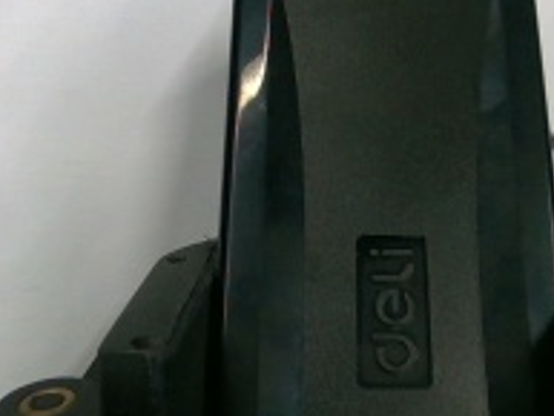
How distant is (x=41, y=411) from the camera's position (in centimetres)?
6.4

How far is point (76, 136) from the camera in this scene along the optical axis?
13.6cm

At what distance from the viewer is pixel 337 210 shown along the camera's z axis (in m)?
0.081

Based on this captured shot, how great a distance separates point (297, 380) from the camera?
7.4 centimetres

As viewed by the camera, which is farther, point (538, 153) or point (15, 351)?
point (15, 351)

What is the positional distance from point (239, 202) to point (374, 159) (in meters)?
0.019

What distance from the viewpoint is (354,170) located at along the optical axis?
0.270 ft

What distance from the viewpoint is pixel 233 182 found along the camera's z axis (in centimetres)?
8.3

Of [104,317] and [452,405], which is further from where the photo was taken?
[104,317]

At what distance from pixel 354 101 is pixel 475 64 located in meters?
0.018

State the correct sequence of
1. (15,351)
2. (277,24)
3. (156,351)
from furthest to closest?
1. (15,351)
2. (277,24)
3. (156,351)

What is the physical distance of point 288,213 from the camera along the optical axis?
3.18 inches

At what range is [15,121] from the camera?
0.138 metres

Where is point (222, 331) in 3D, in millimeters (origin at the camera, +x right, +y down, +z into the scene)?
(-7, 15, 77)

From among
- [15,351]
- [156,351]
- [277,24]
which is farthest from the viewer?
[15,351]

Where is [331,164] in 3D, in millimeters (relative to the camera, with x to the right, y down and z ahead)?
(7, -6, 83)

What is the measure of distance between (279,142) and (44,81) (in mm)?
78

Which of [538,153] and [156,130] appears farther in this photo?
[156,130]

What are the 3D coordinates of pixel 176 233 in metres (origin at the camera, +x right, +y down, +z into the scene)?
(-0.020, 0.005, 0.127)

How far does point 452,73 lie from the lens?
8.6 cm

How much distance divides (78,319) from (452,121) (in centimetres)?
8.1
